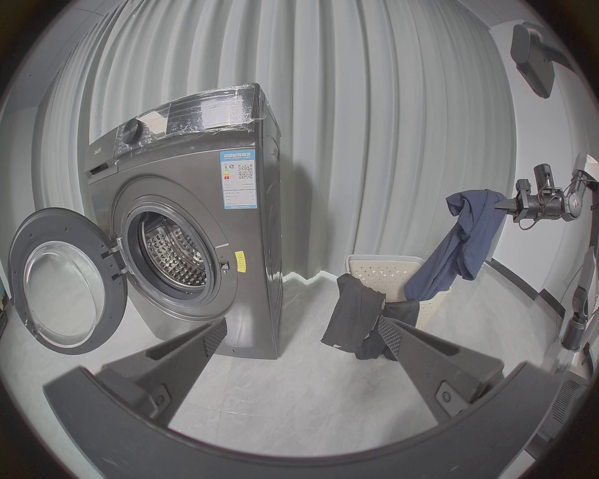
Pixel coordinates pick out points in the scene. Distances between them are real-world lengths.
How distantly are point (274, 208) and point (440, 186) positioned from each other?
3.493 feet

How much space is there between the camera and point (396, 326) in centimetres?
8.0

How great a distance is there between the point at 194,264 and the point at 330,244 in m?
0.760

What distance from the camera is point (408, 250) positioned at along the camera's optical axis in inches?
40.08

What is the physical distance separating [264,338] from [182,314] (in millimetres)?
293

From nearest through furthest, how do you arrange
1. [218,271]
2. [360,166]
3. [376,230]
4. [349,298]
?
[218,271], [349,298], [360,166], [376,230]

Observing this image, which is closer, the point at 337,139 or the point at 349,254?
the point at 337,139

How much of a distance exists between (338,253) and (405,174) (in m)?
0.626

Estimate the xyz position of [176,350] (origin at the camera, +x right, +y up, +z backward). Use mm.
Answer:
(-53, -48, -51)

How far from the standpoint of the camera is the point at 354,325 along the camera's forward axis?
17.34 inches

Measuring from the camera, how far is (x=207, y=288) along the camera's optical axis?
1.263ft

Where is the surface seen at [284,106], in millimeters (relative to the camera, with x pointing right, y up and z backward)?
(-75, 647, -653)

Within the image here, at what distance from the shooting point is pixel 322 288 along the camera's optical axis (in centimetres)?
97.4

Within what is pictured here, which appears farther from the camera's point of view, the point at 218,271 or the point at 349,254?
the point at 349,254

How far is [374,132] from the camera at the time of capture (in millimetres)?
723

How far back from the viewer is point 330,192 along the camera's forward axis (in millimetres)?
896

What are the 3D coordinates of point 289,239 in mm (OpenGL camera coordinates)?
(-64, -7, -962)

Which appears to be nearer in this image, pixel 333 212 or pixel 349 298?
pixel 349 298

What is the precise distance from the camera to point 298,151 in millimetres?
771

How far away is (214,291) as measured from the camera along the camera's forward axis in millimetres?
391

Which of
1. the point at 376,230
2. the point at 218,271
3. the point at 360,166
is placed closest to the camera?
the point at 218,271

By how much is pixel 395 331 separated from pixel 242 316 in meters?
0.443

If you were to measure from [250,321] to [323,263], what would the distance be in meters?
0.721
